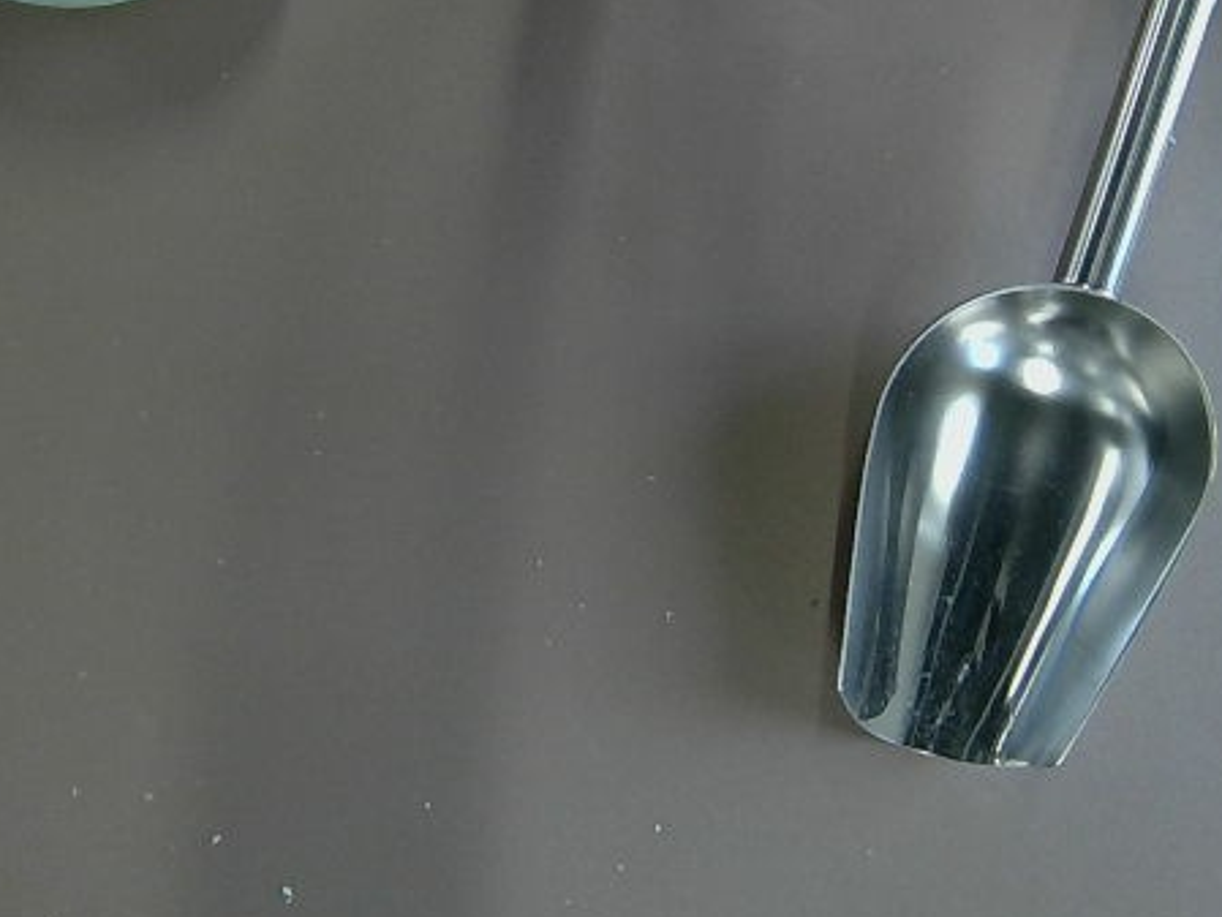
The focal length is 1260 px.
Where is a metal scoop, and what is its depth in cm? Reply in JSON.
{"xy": [1041, 439], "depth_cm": 37.8}
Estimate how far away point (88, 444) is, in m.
0.395
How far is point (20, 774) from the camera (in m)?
0.382
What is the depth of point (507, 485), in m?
0.395
